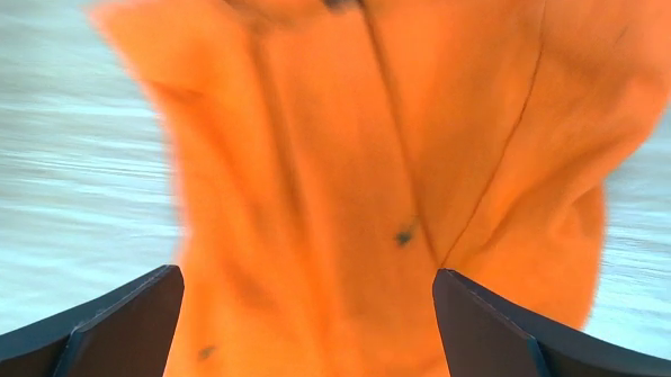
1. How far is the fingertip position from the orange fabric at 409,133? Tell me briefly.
Distance from the claw tips to the orange fabric at 409,133 is estimated at 88 millimetres.
